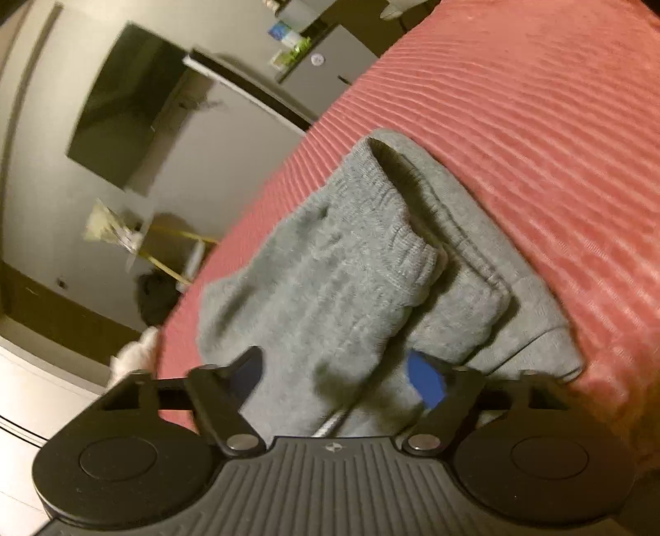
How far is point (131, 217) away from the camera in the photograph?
183.8 cm

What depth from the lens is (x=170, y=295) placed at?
1928 millimetres

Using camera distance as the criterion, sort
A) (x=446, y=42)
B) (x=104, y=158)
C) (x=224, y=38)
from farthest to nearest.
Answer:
(x=104, y=158) > (x=224, y=38) > (x=446, y=42)

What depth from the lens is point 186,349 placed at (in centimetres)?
56.4

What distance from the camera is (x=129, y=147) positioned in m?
1.444

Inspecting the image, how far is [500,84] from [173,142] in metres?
1.926

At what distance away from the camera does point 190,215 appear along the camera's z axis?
195.0 cm

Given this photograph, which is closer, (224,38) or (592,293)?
(592,293)

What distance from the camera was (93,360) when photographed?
222.0cm

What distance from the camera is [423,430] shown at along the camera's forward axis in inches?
2.45

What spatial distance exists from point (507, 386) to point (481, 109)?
24.8 cm

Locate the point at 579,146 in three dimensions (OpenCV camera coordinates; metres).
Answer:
(0.160, -0.089, 0.141)

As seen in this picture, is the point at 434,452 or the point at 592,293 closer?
the point at 434,452

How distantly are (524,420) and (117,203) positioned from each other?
7.744ft

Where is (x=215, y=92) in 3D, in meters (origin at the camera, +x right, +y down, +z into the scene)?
(-0.697, -1.091, 1.446)

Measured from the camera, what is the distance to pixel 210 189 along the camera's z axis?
1863mm

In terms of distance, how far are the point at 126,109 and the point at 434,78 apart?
182.6 centimetres

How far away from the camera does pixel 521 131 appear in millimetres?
183

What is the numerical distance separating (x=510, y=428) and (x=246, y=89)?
162.1 centimetres

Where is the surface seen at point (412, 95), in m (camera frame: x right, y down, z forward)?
(0.092, -0.225, 0.317)

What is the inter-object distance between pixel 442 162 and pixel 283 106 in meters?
1.427

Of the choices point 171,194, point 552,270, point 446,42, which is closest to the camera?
point 552,270
